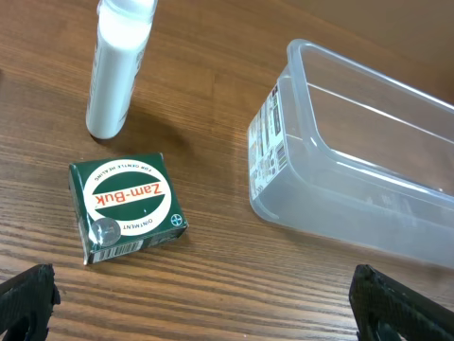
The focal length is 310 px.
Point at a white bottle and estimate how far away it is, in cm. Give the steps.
Location: (125, 14)
Endpoints: (94, 62), (137, 71)
Span in pixels = √((137 − 94)² + (71 − 62)²) = 44 px
Real span ≈ 2.7 cm
Distance = focal length × real span ÷ span in pixels = 310 × 2.7 ÷ 44 = 19.0 cm
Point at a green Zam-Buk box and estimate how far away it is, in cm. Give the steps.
Location: (130, 214)
Endpoints: (77, 214), (175, 195)
Span in pixels = √((175 − 77)² + (214 − 195)²) = 100 px
Real span ≈ 6.2 cm
Distance = focal length × real span ÷ span in pixels = 310 × 6.2 ÷ 100 = 19.2 cm
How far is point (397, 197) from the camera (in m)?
0.210
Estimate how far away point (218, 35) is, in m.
0.408
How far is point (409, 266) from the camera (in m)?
0.297
